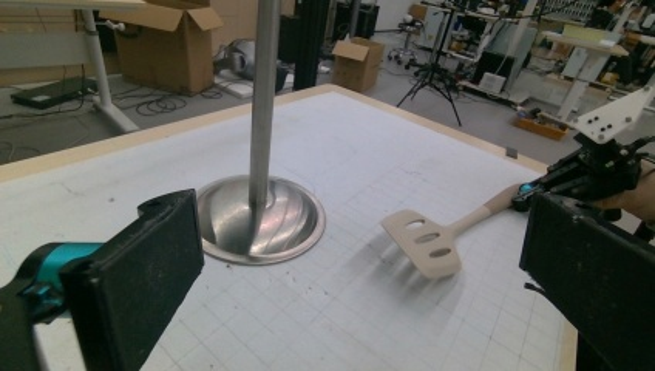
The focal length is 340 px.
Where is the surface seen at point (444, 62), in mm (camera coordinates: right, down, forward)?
(1260, -1332, 3624)

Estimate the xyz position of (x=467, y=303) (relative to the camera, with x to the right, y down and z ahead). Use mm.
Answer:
(127, 108, 304)

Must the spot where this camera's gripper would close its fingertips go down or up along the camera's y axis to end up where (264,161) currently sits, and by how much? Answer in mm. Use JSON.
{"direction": "up", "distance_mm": 30}

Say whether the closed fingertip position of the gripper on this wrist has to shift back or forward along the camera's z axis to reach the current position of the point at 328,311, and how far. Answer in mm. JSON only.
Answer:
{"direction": "forward", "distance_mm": 162}

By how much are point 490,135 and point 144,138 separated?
2520mm

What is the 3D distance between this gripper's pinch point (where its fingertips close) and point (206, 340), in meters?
0.190

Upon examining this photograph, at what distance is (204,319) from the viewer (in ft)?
0.829

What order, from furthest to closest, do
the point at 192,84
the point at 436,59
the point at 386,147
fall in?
the point at 436,59 > the point at 192,84 > the point at 386,147

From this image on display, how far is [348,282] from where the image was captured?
11.97 inches

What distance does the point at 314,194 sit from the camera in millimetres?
410

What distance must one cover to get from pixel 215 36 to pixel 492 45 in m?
2.732

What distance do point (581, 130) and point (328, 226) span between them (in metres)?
0.314

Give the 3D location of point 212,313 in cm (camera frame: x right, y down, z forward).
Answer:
(-8.9, 9.9, 25.8)

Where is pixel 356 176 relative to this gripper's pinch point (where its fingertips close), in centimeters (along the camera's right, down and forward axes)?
(2.9, -1.9, 34.7)

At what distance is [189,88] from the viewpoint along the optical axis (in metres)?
2.146

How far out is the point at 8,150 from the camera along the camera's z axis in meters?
1.410

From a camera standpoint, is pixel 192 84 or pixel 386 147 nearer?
pixel 386 147

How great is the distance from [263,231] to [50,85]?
2258 mm

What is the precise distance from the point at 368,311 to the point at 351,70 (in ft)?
8.769

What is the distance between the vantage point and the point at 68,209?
1.069ft

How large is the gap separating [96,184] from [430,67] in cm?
311.6

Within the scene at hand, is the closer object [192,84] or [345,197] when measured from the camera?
[345,197]

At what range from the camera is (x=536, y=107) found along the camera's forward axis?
3142 mm

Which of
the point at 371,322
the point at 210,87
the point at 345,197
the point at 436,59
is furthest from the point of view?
the point at 436,59

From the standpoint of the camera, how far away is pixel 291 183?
0.414m

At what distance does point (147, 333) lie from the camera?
0.205ft

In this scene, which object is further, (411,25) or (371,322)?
(411,25)
